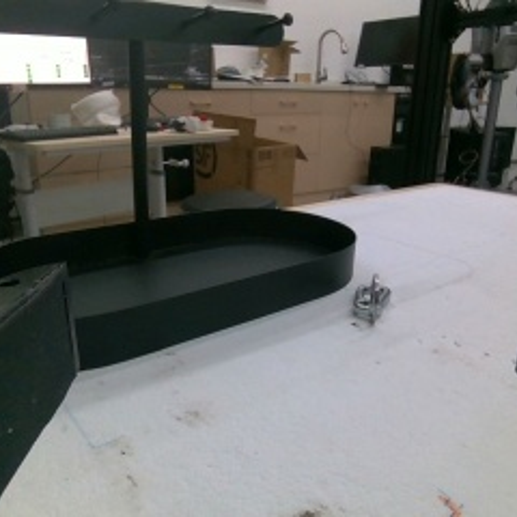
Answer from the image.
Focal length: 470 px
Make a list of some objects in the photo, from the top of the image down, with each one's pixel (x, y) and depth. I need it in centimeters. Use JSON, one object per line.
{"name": "computer monitor", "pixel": [384, 42], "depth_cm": 316.8}
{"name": "computer monitor", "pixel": [166, 65], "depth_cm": 188.8}
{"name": "wooden cabinet", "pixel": [334, 128], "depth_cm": 320.0}
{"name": "white desk", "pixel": [22, 154], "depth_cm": 161.8}
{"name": "cardboard box", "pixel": [242, 162], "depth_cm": 238.1}
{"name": "stool", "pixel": [227, 199], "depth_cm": 150.5}
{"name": "small silver metal object", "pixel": [369, 302], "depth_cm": 31.2}

